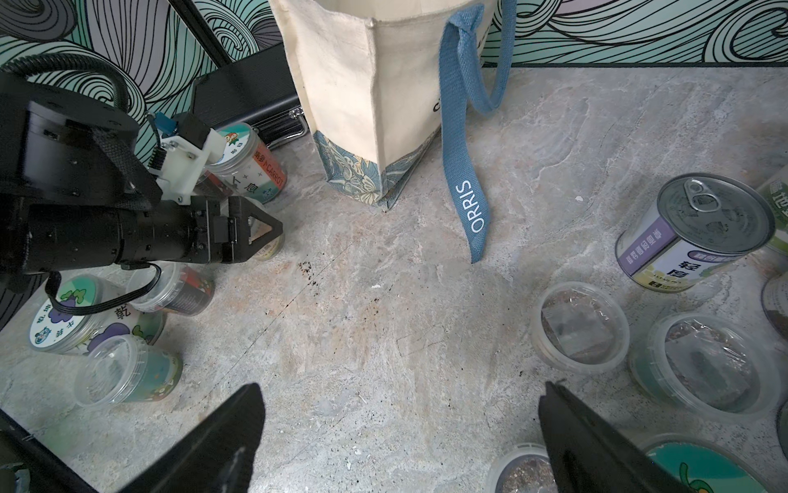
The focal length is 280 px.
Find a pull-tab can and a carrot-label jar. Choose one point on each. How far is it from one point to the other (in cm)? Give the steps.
Pull-tab can: pixel (699, 227), depth ≈ 22.9 cm
Carrot-label jar: pixel (247, 162), depth ≈ 40.7 cm
Offset across the image ≈ 48.5 cm
Depth offset = 40.7 - 22.9 = 17.8 cm
Straight-line distance = √(offset across the image² + depth offset²) = √(48.5² + 17.8²) = 51.7 cm
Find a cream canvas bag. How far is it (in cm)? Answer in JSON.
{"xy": [374, 86], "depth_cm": 24.7}
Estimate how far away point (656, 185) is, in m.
0.343
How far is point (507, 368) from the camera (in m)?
0.279
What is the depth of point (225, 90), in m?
0.518
